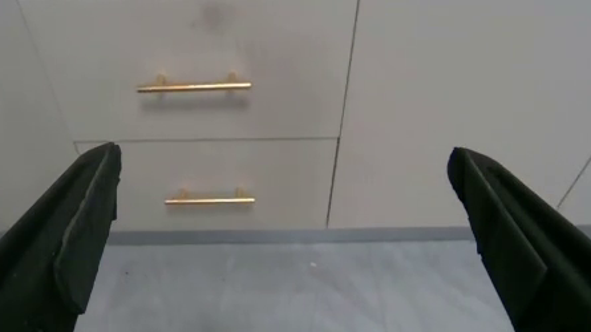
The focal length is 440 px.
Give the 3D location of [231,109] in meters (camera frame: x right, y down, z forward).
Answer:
(-0.095, -0.083, 0.638)

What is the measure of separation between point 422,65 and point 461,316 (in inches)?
18.41

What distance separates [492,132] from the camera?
0.714 meters

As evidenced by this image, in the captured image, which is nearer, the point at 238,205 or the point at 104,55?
the point at 104,55

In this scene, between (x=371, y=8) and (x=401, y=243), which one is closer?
(x=371, y=8)

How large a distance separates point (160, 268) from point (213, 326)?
16.2 cm

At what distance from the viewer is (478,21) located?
579 mm

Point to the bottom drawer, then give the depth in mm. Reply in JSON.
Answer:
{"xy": [209, 170], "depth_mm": 724}

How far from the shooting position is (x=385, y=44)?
0.588 meters

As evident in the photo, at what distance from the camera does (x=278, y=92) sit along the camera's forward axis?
0.624 meters

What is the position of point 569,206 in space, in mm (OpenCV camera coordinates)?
(518, 77, 877)

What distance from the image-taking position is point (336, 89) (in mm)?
629

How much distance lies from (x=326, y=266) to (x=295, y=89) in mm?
389

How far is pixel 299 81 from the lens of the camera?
615 millimetres

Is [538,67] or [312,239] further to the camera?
[312,239]

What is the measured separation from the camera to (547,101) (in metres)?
0.682

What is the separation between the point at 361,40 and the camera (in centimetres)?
58.0

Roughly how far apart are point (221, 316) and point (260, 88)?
417mm
